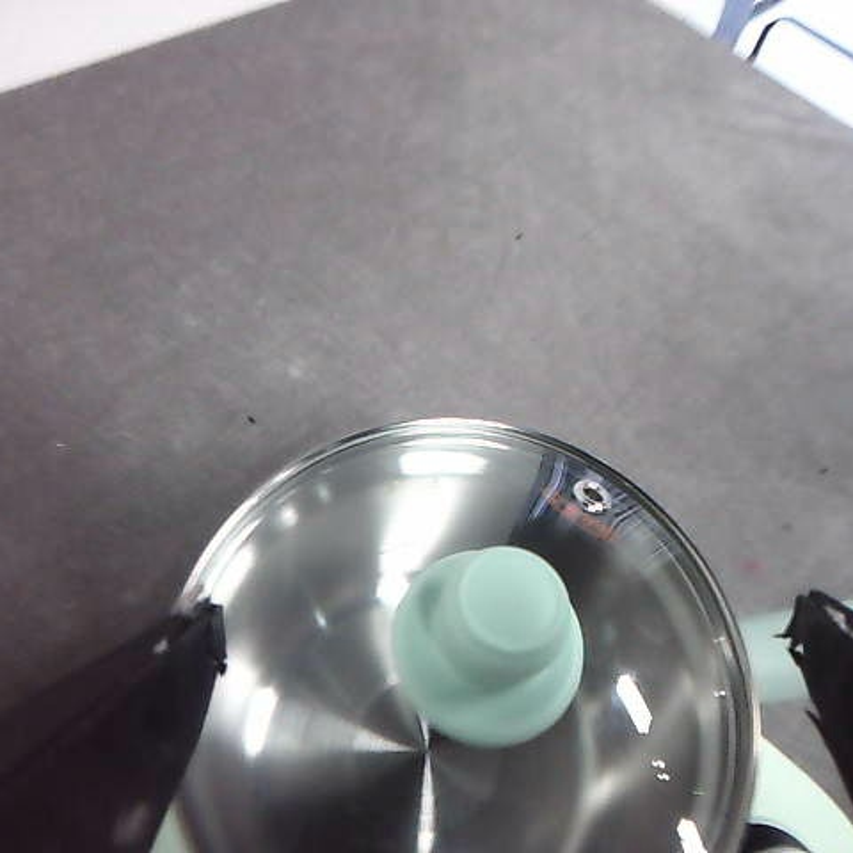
**Question:** Give the two-axis move, ignoring depth, that centers the gripper on the lid at (317, 756). A rough figure will do. Answer in a sentence.
**Answer:** To center the lid at (317, 756) on the tool axis, the gripper moves 52 millimeters left and 84 millimeters down.

**Question:** How far forward of the tool tip is the lid at (317, 756), along the tool axis? A rough figure will do. Answer in a sentence.
**Answer:** Projected onto the approach axis, the distance from the fingertips to the lid at (317, 756) comes to 64 millimeters.

